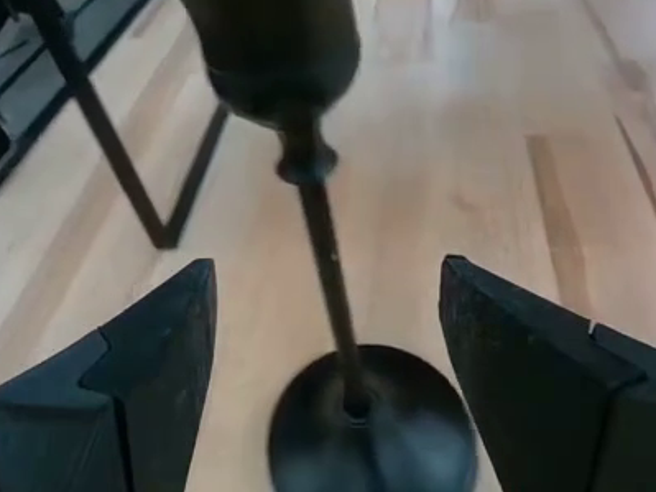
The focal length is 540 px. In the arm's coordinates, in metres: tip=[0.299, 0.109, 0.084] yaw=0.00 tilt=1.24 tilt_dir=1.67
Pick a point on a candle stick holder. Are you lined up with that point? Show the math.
Candle stick holder: at (316, 150)
Where the gripper would land if lowered straight down: (342, 292)
Offset right in the picture ≈ 0.003 m
Offset up in the picture ≈ 0.002 m
Picture right, in the arm's axes = (cos(yaw), sin(yaw)) = (cos(0.00), sin(0.00)) = (1.000, 0.000)
Picture up, in the arm's axes = (-sin(yaw), cos(yaw)) = (0.000, 1.000)
Move = offset right × picture right + offset up × picture up = 0.003 × (1.000, 0.000) + 0.002 × (0.000, 1.000) = (0.003, 0.002) m
New position = tip + move = (0.299, 0.109) + (0.003, 0.002) = (0.302, 0.111) m
Distance to move = √(0.003² + 0.002²) = 0.004 m
Lined up (within 0.02 m)? 0.004 < 0.02, so yes
